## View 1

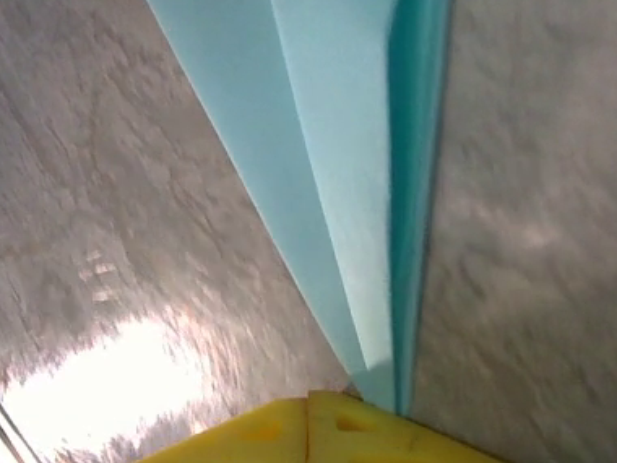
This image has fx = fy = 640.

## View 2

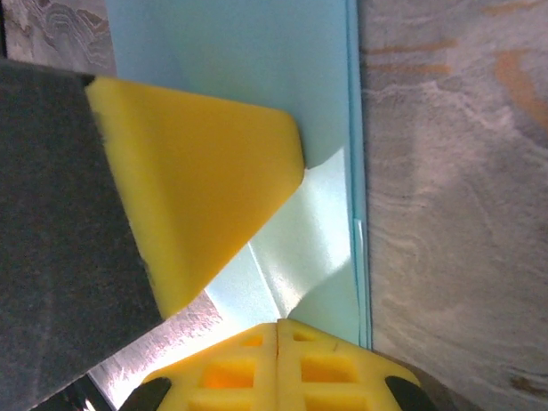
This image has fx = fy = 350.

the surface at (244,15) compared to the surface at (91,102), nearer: The surface at (91,102).
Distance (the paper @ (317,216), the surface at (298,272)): 1.7 centimeters.
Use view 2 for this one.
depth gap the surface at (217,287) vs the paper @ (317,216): 3.8 centimeters.
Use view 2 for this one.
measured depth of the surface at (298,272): 8.5 centimeters.
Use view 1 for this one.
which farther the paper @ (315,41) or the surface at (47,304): The surface at (47,304).
